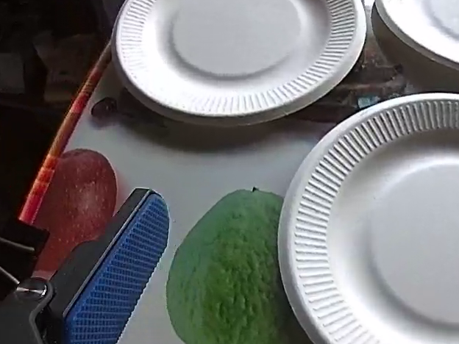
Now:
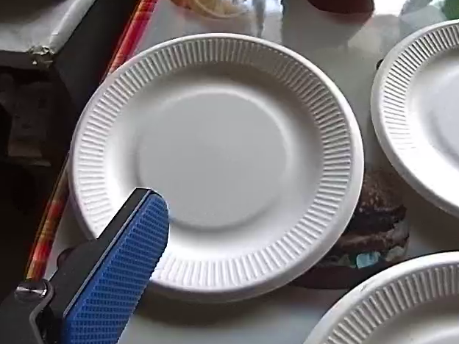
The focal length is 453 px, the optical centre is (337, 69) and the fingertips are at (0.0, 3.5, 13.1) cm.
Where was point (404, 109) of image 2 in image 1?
out of view
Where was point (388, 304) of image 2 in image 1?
[383, 130]
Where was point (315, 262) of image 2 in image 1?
[320, 96]
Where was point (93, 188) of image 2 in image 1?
[134, 47]
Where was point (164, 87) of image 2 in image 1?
out of view
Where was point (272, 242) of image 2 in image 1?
[283, 84]
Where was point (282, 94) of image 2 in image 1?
out of view
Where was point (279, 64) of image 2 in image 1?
out of view
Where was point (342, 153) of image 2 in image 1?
[347, 21]
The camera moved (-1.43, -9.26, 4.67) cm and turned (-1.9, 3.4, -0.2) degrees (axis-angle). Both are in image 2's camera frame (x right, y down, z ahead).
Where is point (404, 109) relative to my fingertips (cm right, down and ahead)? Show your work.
Match in image 1: out of view, so can't triangulate
Depth by eye ~ 29.3 cm
Right of the camera = (x - centre x) * depth / focal length = (404 - 337) * 29.3 / 453 = 4.3 cm
Down from the camera = (y - centre y) * depth / focal length = (109 - 69) * 29.3 / 453 = 2.6 cm
Offset = (right, down, depth) - fingertips = (4.3, 2.6, 29.3) - (0.0, 3.5, 13.1) = (4.3, -0.9, 16.2) cm
Between the fingers? no
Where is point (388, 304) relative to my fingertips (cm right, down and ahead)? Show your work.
Match in image 1: (383, 130)
Lens distortion: too large to triangulate
Depth by eye ~ 20.4 cm
Right of the camera ~ 2.5 cm
Down from the camera ~ 11.8 cm
Offset = (right, down, depth) - fingertips = (2.5, 11.8, 20.4) - (0.0, 3.5, 13.1) = (2.5, 8.3, 7.3) cm
Between the fingers? no
